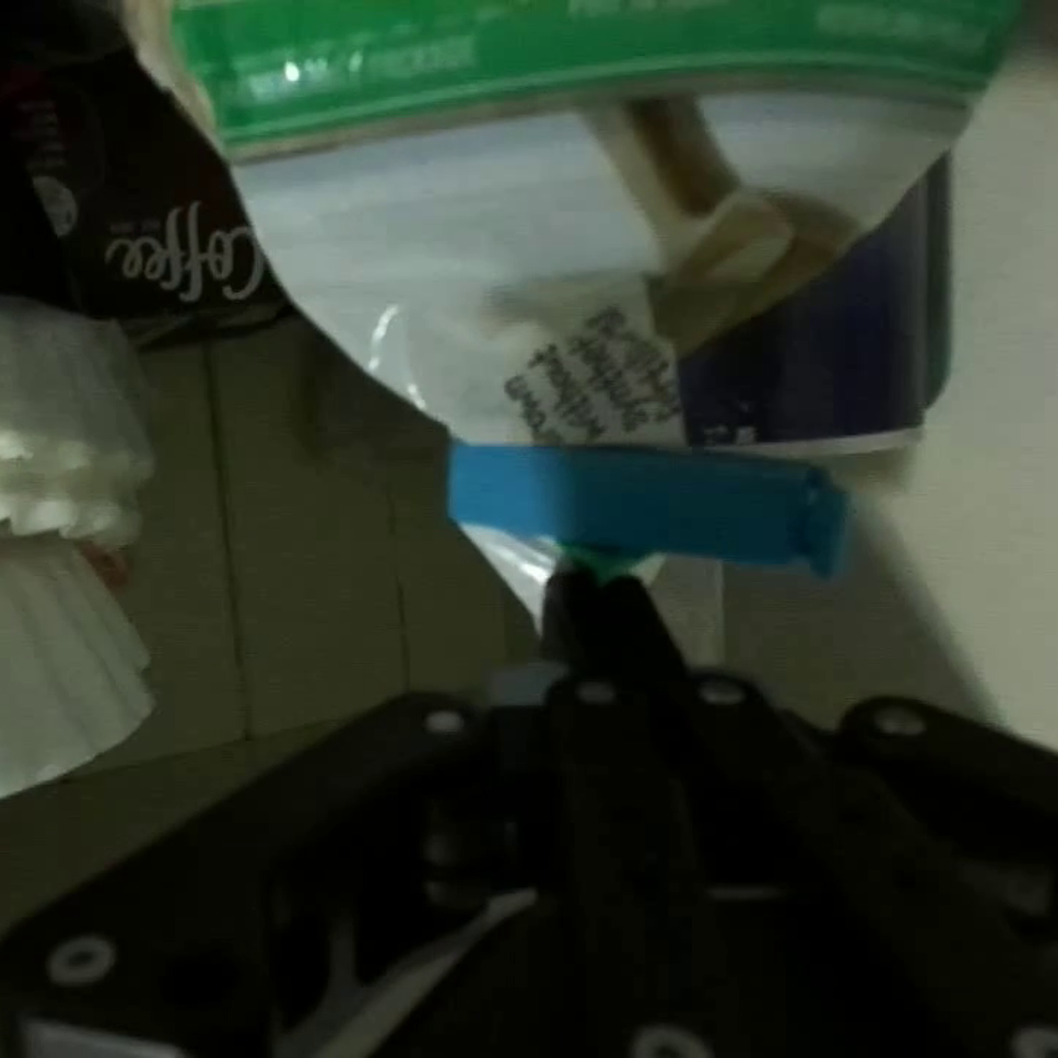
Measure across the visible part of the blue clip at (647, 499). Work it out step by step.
Real size: about 1.5 cm
Edge pixels: (641, 551), (653, 449)
Apparent size = sqrt((653 - 641)^2 + (551 - 449)^2) = 103 px
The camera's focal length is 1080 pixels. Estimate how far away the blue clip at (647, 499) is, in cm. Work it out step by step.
Depth = focal length * real size / apparent size = 1080 * 1.5 / 103 = 15.7 cm
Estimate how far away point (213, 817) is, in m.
0.103
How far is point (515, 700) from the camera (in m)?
0.134
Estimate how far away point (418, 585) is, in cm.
50.4
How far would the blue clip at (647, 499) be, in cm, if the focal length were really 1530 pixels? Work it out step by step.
Depth = focal length * real size / apparent size = 1530 * 1.5 / 103 = 22.3 cm
